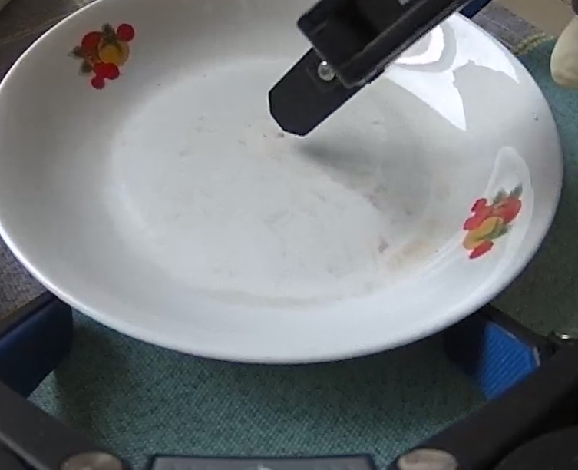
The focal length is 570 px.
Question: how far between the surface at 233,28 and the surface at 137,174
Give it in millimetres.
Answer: 82 millimetres

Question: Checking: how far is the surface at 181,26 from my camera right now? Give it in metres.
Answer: 0.219 metres

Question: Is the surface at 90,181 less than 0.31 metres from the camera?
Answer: yes

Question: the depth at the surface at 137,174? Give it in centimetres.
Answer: 18.3 centimetres

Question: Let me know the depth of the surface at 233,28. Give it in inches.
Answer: 8.8 inches

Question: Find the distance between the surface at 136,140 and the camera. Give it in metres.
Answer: 0.193 metres

